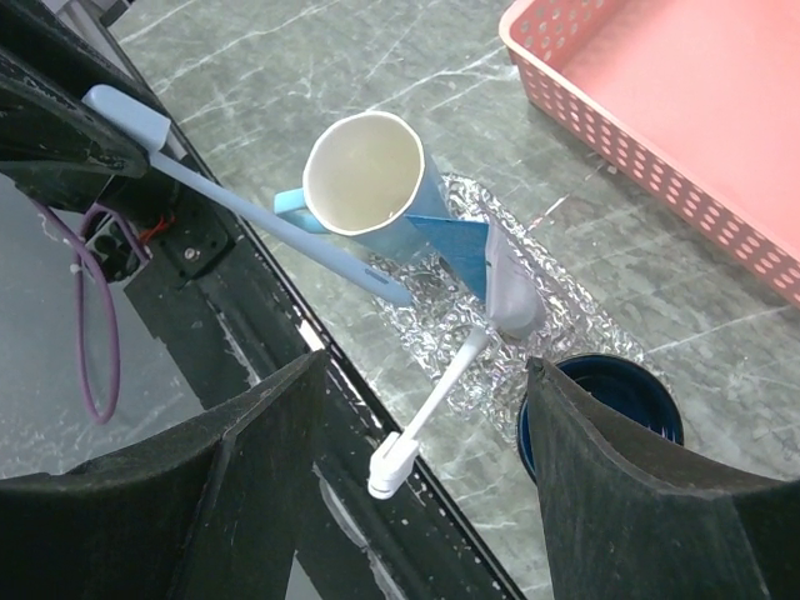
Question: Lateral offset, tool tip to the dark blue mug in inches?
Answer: Right: 4.2 inches

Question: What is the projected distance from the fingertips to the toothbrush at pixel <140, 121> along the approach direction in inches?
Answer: Approx. 3.5 inches

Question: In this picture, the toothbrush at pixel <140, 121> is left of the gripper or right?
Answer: Left

